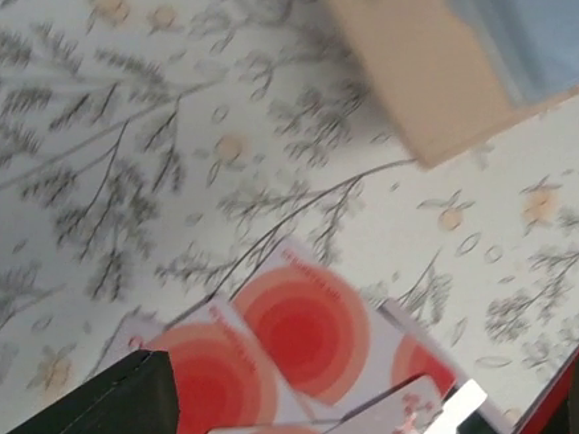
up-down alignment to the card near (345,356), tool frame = 8 cm down
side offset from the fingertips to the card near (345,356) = 1 cm left
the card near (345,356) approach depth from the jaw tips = 9 cm
